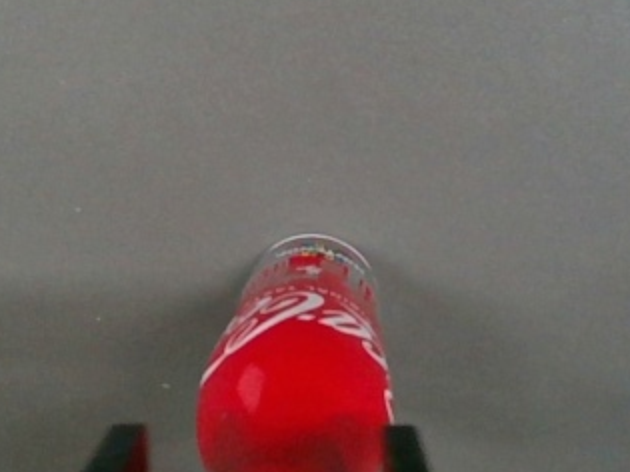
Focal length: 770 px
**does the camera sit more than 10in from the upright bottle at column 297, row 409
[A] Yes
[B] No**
B

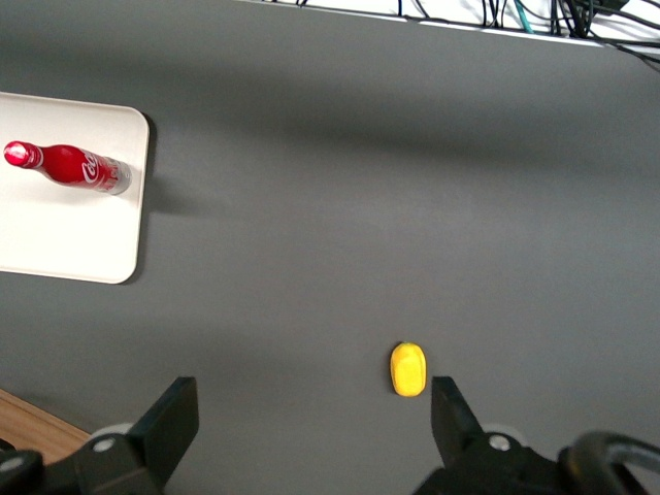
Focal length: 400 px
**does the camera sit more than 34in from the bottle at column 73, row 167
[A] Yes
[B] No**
B

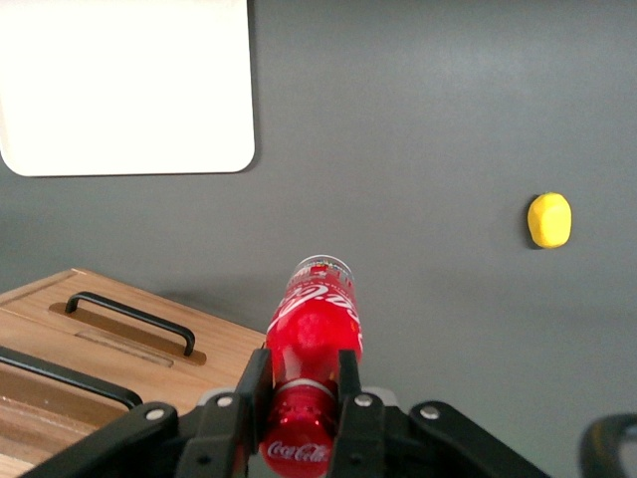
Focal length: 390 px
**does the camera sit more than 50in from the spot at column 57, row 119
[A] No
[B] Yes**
A

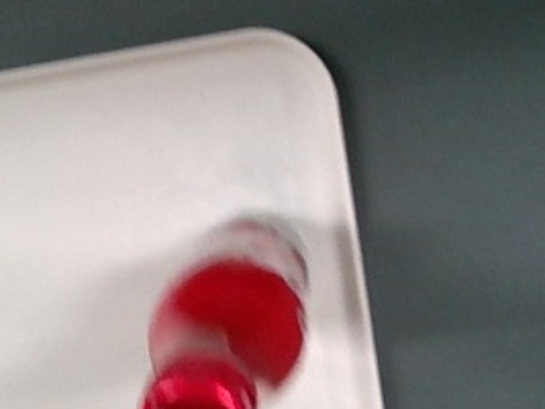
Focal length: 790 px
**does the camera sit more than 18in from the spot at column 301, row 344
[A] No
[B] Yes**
A

